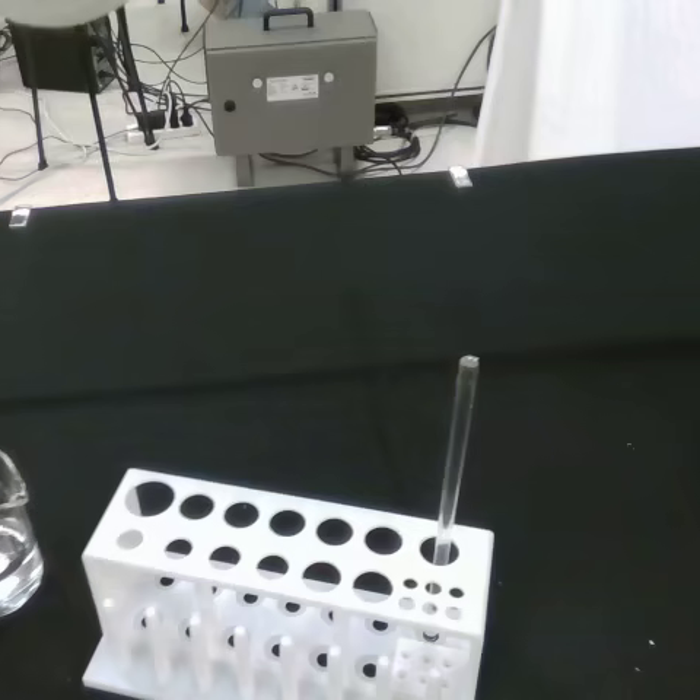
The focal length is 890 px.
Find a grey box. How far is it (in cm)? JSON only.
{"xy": [289, 82], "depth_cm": 235.9}
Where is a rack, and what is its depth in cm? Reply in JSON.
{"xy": [283, 598], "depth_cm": 48.9}
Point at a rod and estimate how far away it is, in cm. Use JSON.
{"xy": [454, 458], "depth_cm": 43.0}
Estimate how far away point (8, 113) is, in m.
3.02
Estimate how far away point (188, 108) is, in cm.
282.9
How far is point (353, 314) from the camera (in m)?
0.83
